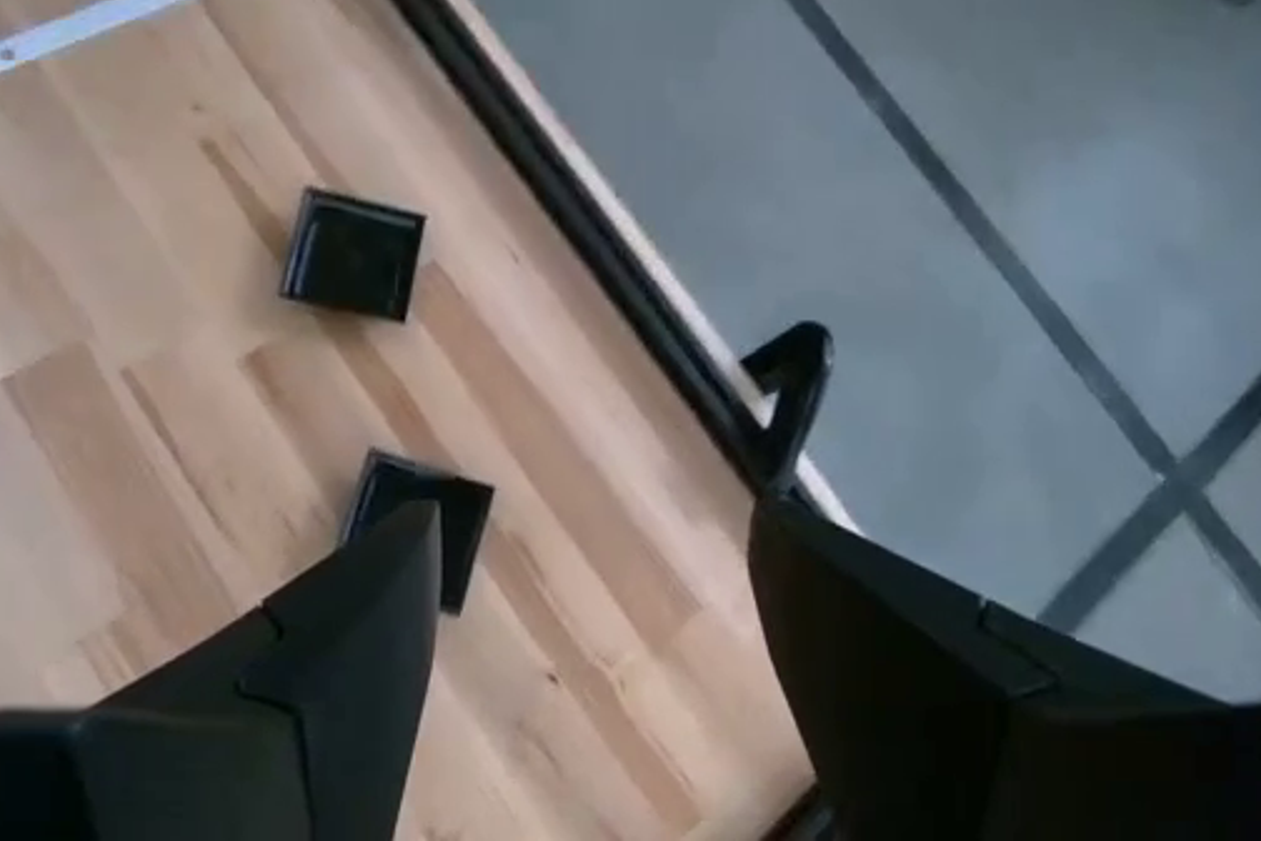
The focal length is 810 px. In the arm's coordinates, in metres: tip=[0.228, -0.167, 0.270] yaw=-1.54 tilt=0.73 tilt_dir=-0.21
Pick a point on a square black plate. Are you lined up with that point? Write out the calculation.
Square black plate: at (356, 239)
Going straight down, the gripper lands at: (420, 637)
Error right in the picture ≈ -0.044 m
Error up in the picture ≈ 0.190 m
Picture right, in the arm's axes = (cos(yaw), sin(yaw)) = (cos(-1.54), sin(-1.54)) = (0.031, -1.000)
Picture up, in the arm's axes = (-sin(yaw), cos(yaw)) = (1.000, 0.031)
Move = error right × picture right + error up × picture up = -0.044 × (0.031, -1.000) + 0.190 × (1.000, 0.031) = (0.189, 0.050) m
Target = tip + move = (0.228, -0.167) + (0.189, 0.050) = (0.417, -0.117) m
Distance to move = √(0.189² + 0.050²) = 0.196 m
Lined up (within 0.02 m)? 0.196 ≥ 0.02, so no
